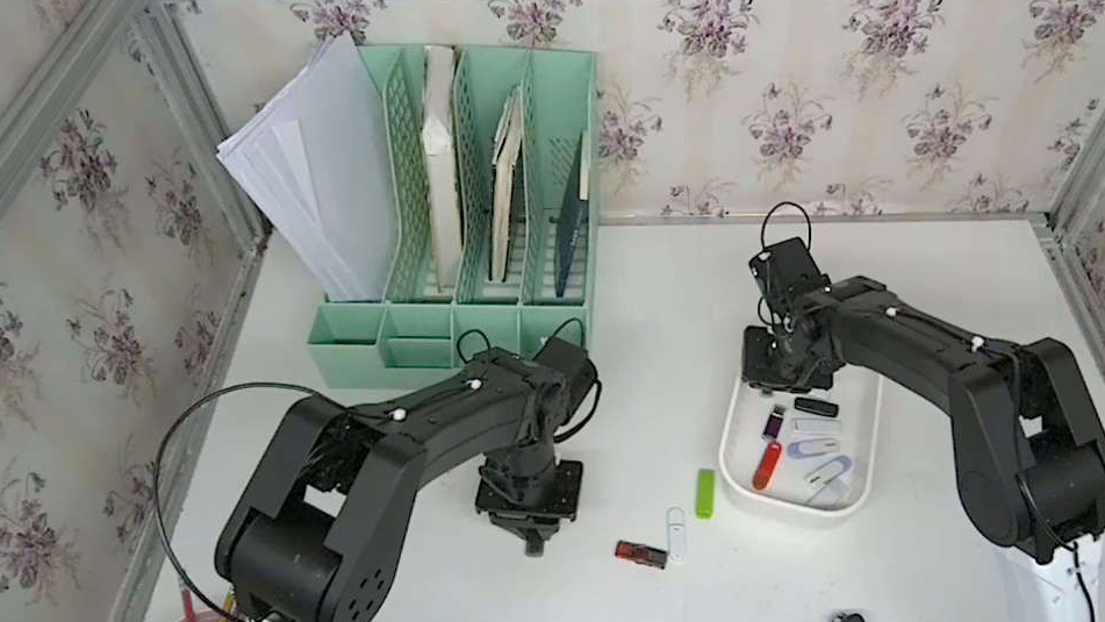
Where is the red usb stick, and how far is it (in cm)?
(762, 476), 96.0 cm
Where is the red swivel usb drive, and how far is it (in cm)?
(650, 556), 90.5 cm
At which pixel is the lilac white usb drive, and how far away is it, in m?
(840, 467), 0.971 m
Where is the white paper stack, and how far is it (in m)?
(322, 157), 0.962 m
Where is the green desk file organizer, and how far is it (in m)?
(489, 180), 1.016 m
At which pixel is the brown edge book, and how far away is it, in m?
(506, 169), 0.999 m
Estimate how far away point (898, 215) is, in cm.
127.8
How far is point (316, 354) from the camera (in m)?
1.00
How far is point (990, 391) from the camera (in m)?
0.58
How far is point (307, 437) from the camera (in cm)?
52.6
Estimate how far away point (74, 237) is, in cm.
89.7
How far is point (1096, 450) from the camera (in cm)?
59.3
